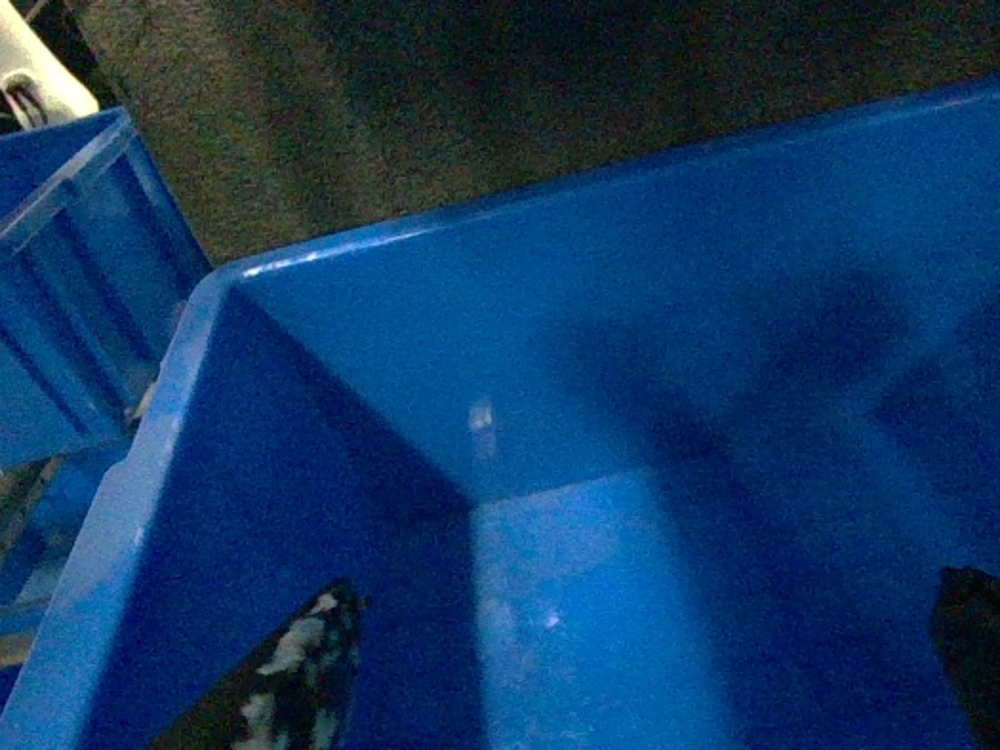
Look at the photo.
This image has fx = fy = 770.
Q1. If the gripper moves 50cm in the direction it points, is it still short of the blue shelf container located at (648,434), or not? Format: JSON
A1. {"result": false}

